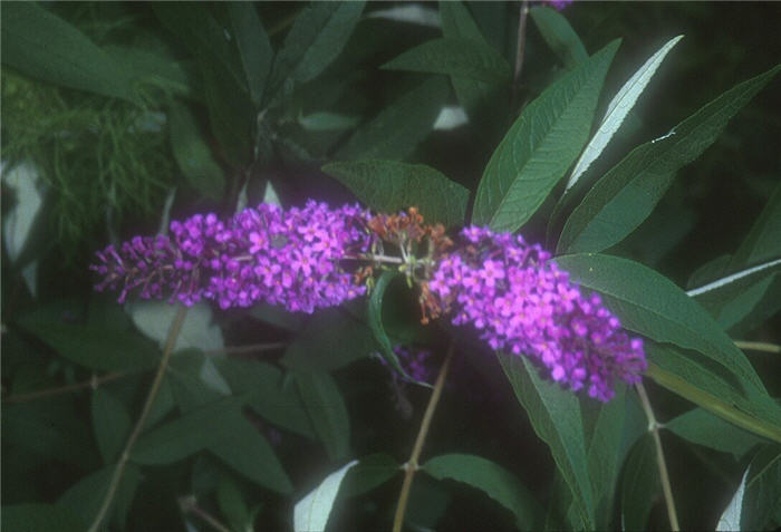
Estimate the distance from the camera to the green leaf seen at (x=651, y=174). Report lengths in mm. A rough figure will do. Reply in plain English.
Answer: 512 mm or so.
